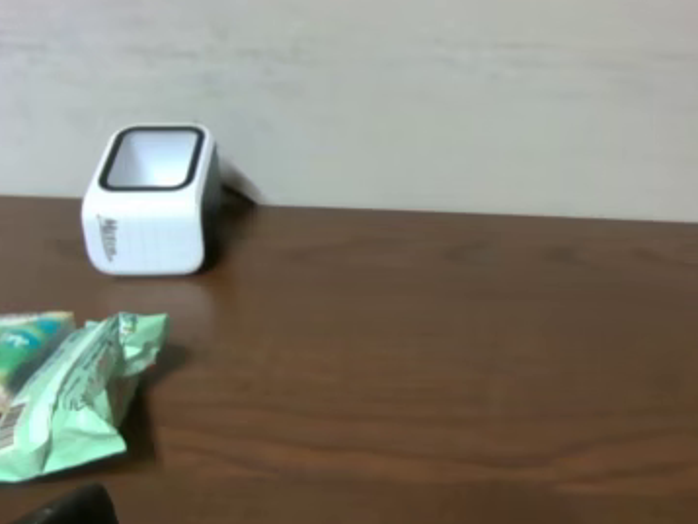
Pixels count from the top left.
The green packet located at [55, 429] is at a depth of 298 mm.
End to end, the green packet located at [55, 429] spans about 105 mm.
